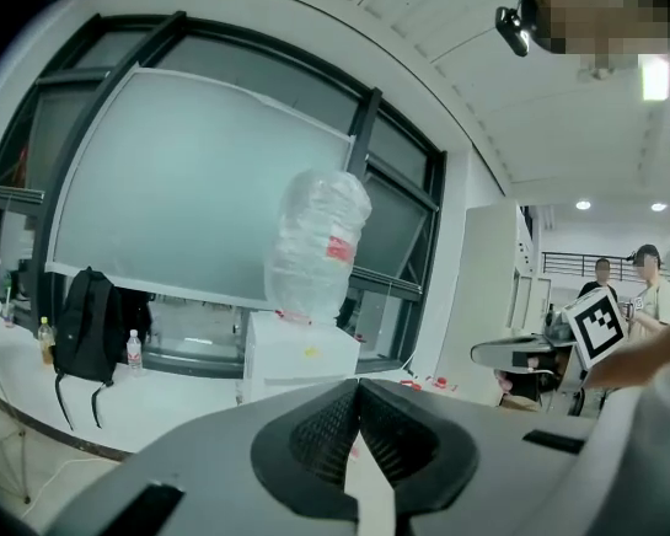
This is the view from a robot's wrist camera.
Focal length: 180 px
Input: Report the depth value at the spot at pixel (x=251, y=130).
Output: Roughly 92.9cm from the viewpoint.
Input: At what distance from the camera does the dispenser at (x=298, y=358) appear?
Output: Maybe 43.2cm.
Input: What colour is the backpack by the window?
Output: The backpack is black.
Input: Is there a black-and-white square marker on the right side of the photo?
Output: Yes, there is.
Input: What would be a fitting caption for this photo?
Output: A gripper's view of a bright room with large windows, a white ledge and people in the background.
